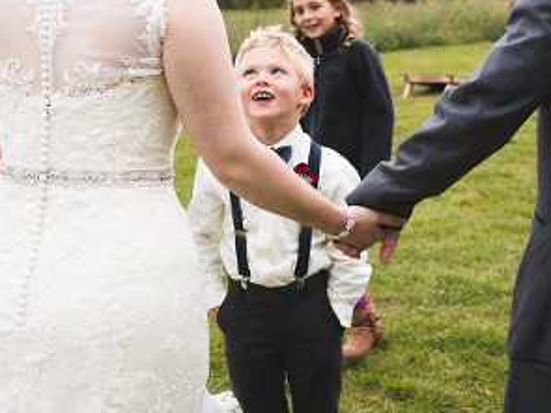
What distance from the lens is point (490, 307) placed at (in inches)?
229

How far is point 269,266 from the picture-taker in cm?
295

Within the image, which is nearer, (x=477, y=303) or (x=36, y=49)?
(x=36, y=49)

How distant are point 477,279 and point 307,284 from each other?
3.64m

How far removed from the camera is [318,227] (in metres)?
2.44

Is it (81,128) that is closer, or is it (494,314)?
(81,128)

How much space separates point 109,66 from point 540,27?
1.07 metres

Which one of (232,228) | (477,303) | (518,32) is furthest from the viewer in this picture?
(477,303)

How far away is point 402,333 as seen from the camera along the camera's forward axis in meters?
5.40

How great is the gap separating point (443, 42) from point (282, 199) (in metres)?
22.1

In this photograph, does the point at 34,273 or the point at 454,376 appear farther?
the point at 454,376

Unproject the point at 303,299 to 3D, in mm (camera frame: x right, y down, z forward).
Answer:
(104, 335, 2982)

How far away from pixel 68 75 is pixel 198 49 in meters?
0.34

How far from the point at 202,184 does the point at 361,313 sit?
2373 millimetres

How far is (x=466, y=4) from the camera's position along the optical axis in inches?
995

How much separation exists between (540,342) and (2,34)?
5.28ft

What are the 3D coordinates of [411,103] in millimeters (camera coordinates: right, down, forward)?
(2359, -1783, 13736)

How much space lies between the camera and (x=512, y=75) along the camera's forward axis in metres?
1.97

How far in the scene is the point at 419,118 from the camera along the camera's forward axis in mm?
12567

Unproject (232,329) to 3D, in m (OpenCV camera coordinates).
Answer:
(-0.16, 0.45, 3.08)

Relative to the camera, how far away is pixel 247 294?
3013 mm

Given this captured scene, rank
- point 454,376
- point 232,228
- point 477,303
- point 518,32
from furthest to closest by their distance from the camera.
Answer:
point 477,303 → point 454,376 → point 232,228 → point 518,32

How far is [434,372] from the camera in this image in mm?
4888
